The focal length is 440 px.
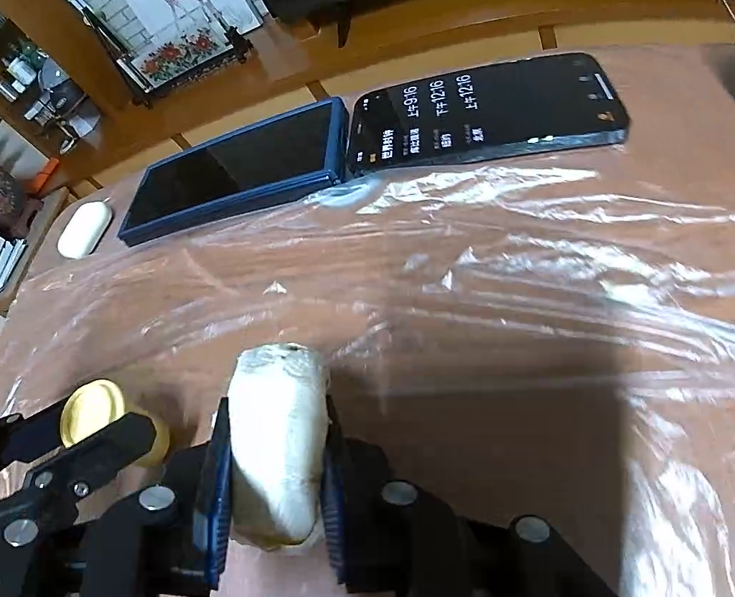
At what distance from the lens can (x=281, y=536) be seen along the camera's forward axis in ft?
0.293

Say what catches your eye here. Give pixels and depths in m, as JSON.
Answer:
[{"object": "crumpled off-white paper wad", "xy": [276, 435], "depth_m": 0.092}, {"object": "yellow cup", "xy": [95, 407], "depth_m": 0.149}]

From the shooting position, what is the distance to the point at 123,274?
0.869 feet

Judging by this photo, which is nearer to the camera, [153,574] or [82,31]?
[153,574]

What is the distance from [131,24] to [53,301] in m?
1.537

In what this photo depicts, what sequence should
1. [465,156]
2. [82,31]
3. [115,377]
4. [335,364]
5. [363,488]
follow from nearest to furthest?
1. [363,488]
2. [335,364]
3. [465,156]
4. [115,377]
5. [82,31]

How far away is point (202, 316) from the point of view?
21.5 centimetres

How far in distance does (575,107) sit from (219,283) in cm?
20.2

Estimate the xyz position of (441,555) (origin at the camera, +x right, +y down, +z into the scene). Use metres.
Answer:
(0.014, 0.042, 0.064)

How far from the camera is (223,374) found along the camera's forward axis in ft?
0.627

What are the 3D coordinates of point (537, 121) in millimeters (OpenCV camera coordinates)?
(84, -82, 186)

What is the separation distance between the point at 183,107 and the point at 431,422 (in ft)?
4.328

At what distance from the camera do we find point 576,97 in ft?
0.607

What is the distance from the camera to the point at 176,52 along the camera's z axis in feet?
3.733

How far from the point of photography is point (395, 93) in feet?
0.775

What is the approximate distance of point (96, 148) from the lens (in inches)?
53.35

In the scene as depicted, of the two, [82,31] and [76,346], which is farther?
[82,31]

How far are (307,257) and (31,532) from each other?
0.169 meters
